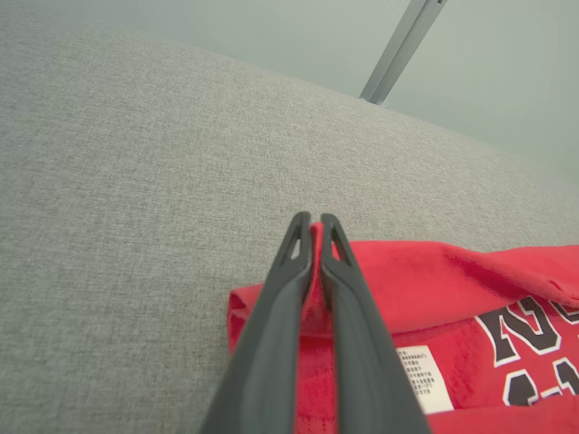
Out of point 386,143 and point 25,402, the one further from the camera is point 386,143.
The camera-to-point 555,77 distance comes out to 25 in.
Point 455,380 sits 6 in from the camera.
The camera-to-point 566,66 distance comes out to 24 in.
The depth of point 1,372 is 4 in.
